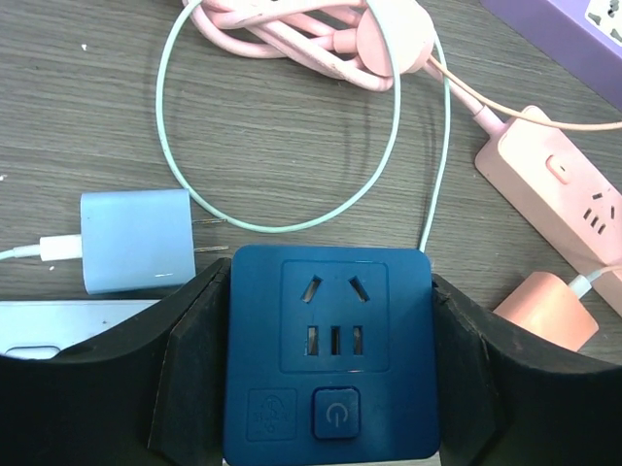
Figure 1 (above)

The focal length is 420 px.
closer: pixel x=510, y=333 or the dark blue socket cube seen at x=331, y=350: Pixel x=510, y=333.
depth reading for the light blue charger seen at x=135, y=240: 175 millimetres.
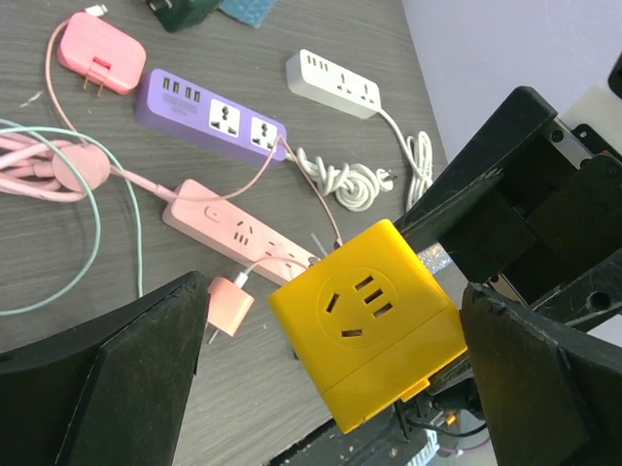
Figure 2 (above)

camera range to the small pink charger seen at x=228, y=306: 402 millimetres.
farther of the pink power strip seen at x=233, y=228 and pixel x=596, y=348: The pink power strip seen at x=233, y=228.
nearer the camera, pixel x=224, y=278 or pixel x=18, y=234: Pixel x=18, y=234.
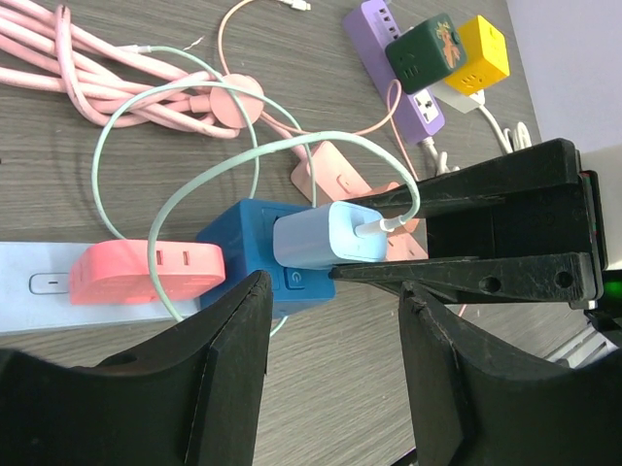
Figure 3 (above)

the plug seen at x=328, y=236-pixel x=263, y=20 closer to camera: The plug seen at x=328, y=236.
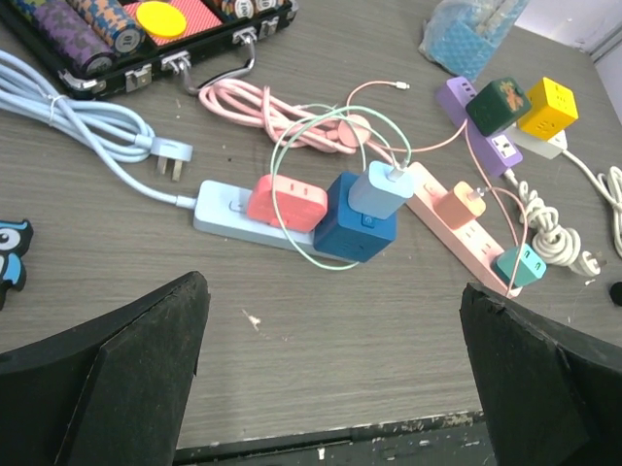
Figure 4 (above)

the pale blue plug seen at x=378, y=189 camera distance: 342 millimetres.
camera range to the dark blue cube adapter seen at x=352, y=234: 374 millimetres.
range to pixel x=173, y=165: 427 millimetres.
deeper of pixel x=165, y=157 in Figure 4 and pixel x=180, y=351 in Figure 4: Pixel x=165, y=157 in Figure 4.
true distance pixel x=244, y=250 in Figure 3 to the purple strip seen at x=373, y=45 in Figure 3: 320 millimetres.
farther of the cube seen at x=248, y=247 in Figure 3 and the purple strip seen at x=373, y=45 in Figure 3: The purple strip.
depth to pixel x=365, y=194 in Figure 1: 230 millimetres.
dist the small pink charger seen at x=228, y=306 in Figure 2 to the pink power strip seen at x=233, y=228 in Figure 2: 78 millimetres.
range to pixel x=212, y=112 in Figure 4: 449 millimetres.
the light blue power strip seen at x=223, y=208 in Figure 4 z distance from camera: 396 millimetres.
